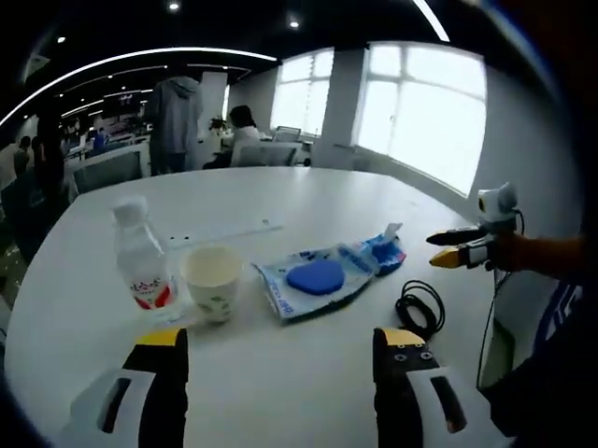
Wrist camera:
what is distance of the blue tissue pack at (x=382, y=252) to the camera
A. 21.4 cm
B. 11.9 cm
C. 38.4 cm
D. 69.0 cm
C.
Quick one: the paper cup at (x=214, y=280) nearer the lens than the red label at (x=153, y=295)?
A. Yes
B. No
B.
Estimate how far the blue tissue pack at (x=382, y=252) lies from the round white table at (x=308, y=190) in the physical scene.
A. 24.4 cm
B. 15.7 cm
C. 37.9 cm
C.
Which one is closer to the lens, the round white table at (x=308, y=190) or pixel (x=454, y=270), in this image?
A. pixel (x=454, y=270)
B. the round white table at (x=308, y=190)
A.
Figure out whether pixel (x=405, y=334) or pixel (x=188, y=326) is nearer the camera.
A. pixel (x=405, y=334)
B. pixel (x=188, y=326)
A.
distance camera pixel (x=402, y=167)
A. 377.9 cm
B. 58.1 cm
C. 202.4 cm
D. 108.5 cm
C.
